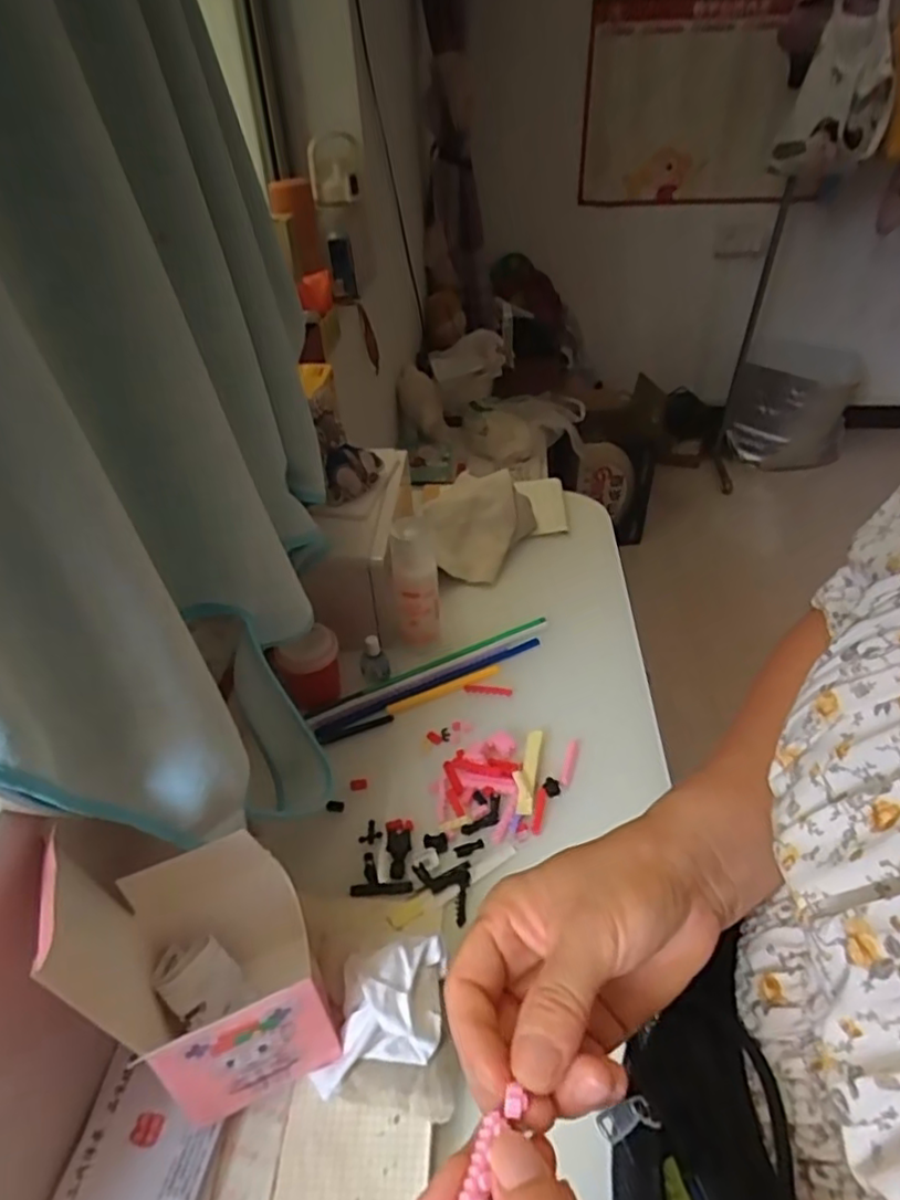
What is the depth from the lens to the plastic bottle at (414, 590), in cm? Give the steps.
Edges: (409, 517), (422, 647)
Physical span parallel to the image plane ≈ 13.6 cm
Span in the image = √((422 - 409)² + (647 - 517)²) = 131 px
Focal length ≈ 680 px
Depth = focal length · physical span / span in the image = 680 · 13.6 / 131 = 70.6 cm
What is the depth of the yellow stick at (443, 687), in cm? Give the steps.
Edges: (387, 712), (499, 669)
Physical span parallel to the image plane ≈ 12.2 cm
Span in the image = √((499 - 387)² + (712 - 669)²) = 120 px
Depth = focal length · physical span / span in the image = 680 · 12.2 / 120 = 69.1 cm
